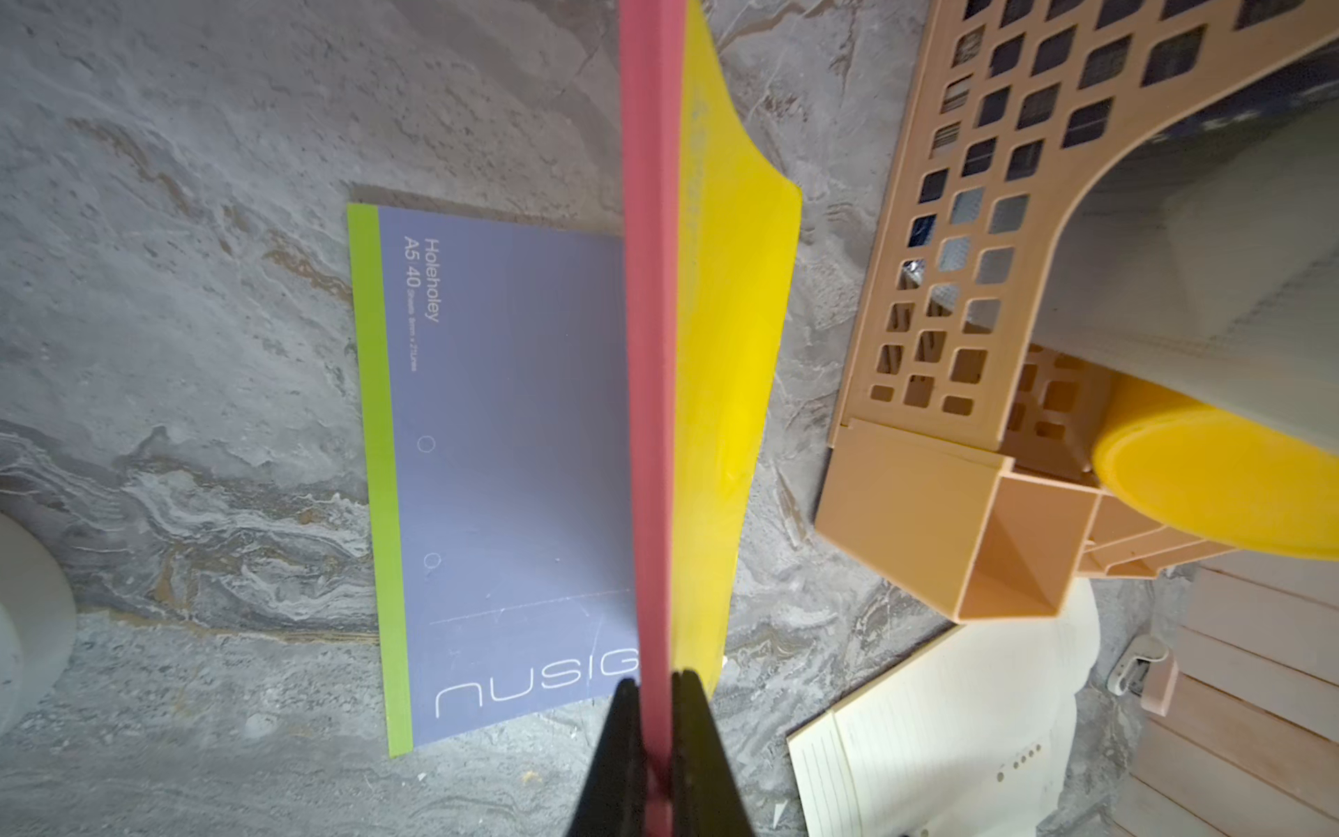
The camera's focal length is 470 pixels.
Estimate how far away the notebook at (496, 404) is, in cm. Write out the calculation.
Real size ≈ 21.3 cm
Endpoints: (484, 220), (518, 716)
Size in the image = √((518 − 484)² + (716 − 220)²) = 497 px
Distance = focal length × real size / size in the image = 470 × 21.3 / 497 = 20.1 cm
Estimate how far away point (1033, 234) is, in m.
0.190
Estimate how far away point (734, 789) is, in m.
0.066
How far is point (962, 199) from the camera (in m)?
0.220
